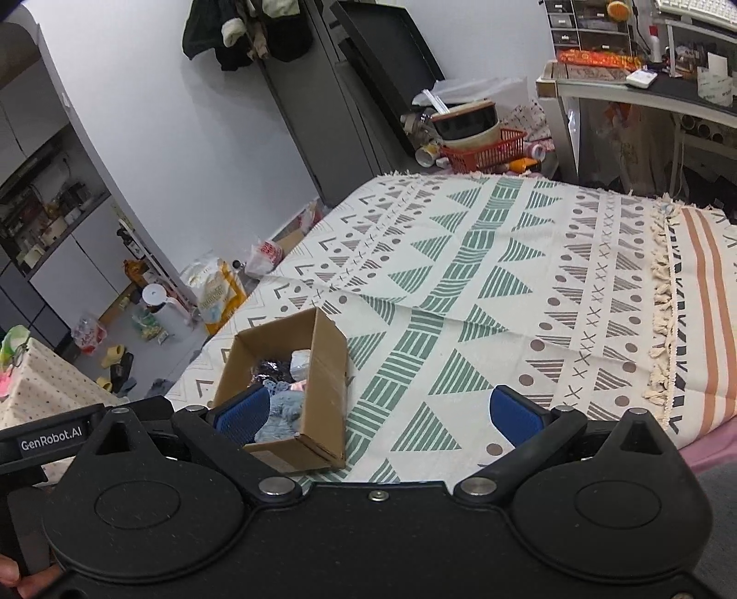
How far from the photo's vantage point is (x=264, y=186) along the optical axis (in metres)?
1.629

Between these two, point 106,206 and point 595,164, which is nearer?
point 595,164

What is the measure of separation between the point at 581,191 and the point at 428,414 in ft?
1.702

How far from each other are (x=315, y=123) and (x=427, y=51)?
774 millimetres

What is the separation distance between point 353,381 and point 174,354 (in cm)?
137.4

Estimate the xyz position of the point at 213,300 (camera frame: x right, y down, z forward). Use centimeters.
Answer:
(-70.9, -1.7, 135.6)

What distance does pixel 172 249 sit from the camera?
132.8cm

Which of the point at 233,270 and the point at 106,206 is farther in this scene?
the point at 106,206

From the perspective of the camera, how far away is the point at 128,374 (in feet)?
4.796

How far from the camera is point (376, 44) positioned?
76.0 cm

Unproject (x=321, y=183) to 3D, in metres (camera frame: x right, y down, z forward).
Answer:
(-0.324, -0.689, 1.862)

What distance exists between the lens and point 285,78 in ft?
4.544

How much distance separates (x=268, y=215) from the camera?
1691mm

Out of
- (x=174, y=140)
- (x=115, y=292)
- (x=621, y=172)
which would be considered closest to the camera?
(x=621, y=172)

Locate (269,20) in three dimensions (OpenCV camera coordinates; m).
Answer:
(-0.432, -1.118, 0.959)

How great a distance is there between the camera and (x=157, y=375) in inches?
54.55

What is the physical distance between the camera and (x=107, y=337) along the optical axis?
185.9 centimetres

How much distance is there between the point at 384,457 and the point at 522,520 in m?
0.353

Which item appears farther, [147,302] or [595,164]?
[147,302]

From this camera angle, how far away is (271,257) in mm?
1579

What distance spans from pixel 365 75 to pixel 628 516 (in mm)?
1035

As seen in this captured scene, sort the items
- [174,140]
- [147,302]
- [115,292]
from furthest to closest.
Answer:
[115,292], [147,302], [174,140]

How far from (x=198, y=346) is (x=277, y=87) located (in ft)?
4.401
